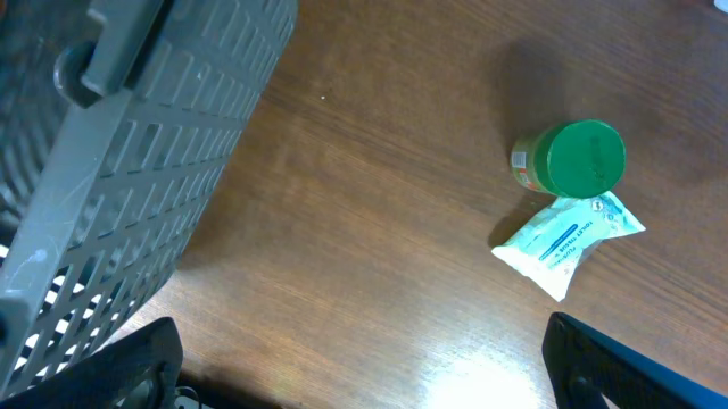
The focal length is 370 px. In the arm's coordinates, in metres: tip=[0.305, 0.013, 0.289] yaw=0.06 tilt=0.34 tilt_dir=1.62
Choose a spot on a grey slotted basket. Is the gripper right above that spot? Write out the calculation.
Grey slotted basket: at (142, 148)
Spot straight below the gripper: (364, 205)
Offset right in the picture ~ -0.109 m
Offset up in the picture ~ 0.052 m
Picture right, in the arm's axes = (cos(yaw), sin(yaw)) = (cos(0.06), sin(0.06)) = (0.998, 0.060)
Picture up, in the arm's axes = (-sin(yaw), cos(yaw)) = (-0.060, 0.998)
Move = offset right * picture right + offset up * picture up = -0.109 * (0.998, 0.060) + 0.052 * (-0.060, 0.998) = (-0.112, 0.045) m
New position = tip + move = (0.305, 0.013) + (-0.112, 0.045) = (0.193, 0.058) m
Distance to move = sqrt((-0.112)**2 + 0.045**2) = 0.121 m
Lined up (within 0.02 m)? 0.121 >= 0.02, so no
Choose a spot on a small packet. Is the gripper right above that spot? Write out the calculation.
Small packet: at (564, 232)
Spot straight below the gripper: (364, 205)
Offset right in the picture ~ 0.195 m
Offset up in the picture ~ -0.021 m
Picture right, in the arm's axes = (cos(yaw), sin(yaw)) = (cos(0.06), sin(0.06)) = (0.998, 0.060)
Picture up, in the arm's axes = (-sin(yaw), cos(yaw)) = (-0.060, 0.998)
Move = offset right * picture right + offset up * picture up = 0.195 * (0.998, 0.060) + (-0.021) * (-0.060, 0.998) = (0.196, -0.009) m
New position = tip + move = (0.305, 0.013) + (0.196, -0.009) = (0.501, 0.004) m
Distance to move = sqrt(0.196**2 + (-0.009)**2) = 0.196 m
Lined up (within 0.02 m)? 0.196 >= 0.02, so no
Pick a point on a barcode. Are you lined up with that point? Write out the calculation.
Barcode: at (519, 155)
Spot straight below the gripper: (364, 205)
Offset right in the picture ~ 0.151 m
Offset up in the picture ~ 0.054 m
Picture right, in the arm's axes = (cos(yaw), sin(yaw)) = (cos(0.06), sin(0.06)) = (0.998, 0.060)
Picture up, in the arm's axes = (-sin(yaw), cos(yaw)) = (-0.060, 0.998)
Move = offset right * picture right + offset up * picture up = 0.151 * (0.998, 0.060) + 0.054 * (-0.060, 0.998) = (0.147, 0.063) m
New position = tip + move = (0.305, 0.013) + (0.147, 0.063) = (0.452, 0.076) m
Distance to move = sqrt(0.147**2 + 0.063**2) = 0.160 m
Lined up (within 0.02 m)? 0.160 >= 0.02, so no
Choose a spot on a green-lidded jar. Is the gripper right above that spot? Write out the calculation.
Green-lidded jar: at (567, 160)
Spot straight below the gripper: (364, 205)
Offset right in the picture ~ 0.167 m
Offset up in the picture ~ 0.048 m
Picture right, in the arm's axes = (cos(yaw), sin(yaw)) = (cos(0.06), sin(0.06)) = (0.998, 0.060)
Picture up, in the arm's axes = (-sin(yaw), cos(yaw)) = (-0.060, 0.998)
Move = offset right * picture right + offset up * picture up = 0.167 * (0.998, 0.060) + 0.048 * (-0.060, 0.998) = (0.164, 0.058) m
New position = tip + move = (0.305, 0.013) + (0.164, 0.058) = (0.469, 0.071) m
Distance to move = sqrt(0.164**2 + 0.058**2) = 0.174 m
Lined up (within 0.02 m)? 0.174 >= 0.02, so no
